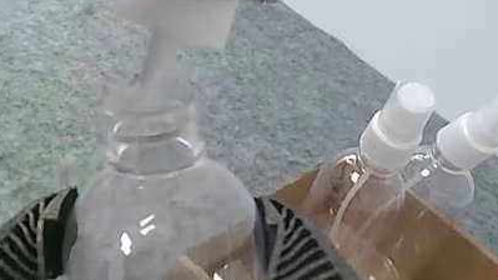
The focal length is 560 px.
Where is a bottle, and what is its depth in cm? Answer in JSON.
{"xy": [166, 270], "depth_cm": 11.2}
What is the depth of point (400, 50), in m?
0.511
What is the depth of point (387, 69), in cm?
52.4
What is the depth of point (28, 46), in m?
0.461
